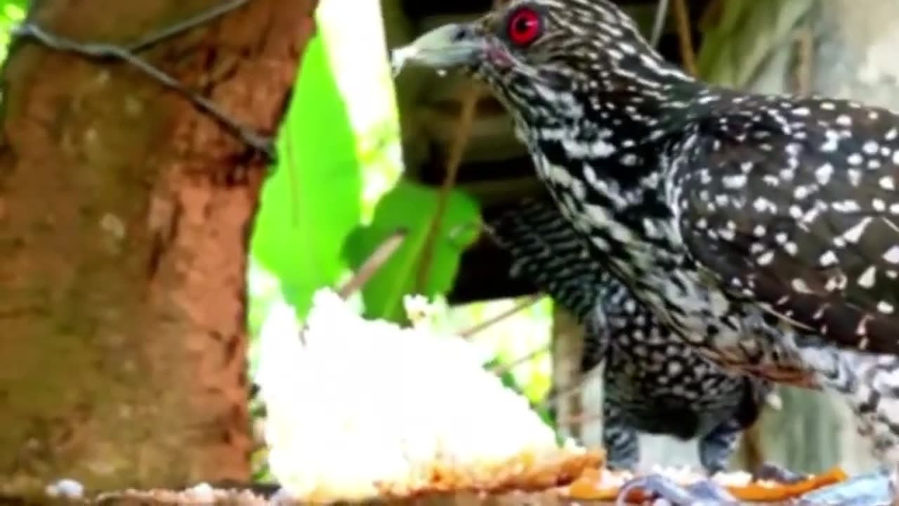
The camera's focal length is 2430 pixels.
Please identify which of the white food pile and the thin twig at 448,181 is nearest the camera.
the white food pile
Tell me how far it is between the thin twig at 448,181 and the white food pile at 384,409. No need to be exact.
35 centimetres
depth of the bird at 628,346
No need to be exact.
114 centimetres
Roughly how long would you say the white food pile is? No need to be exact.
11 centimetres
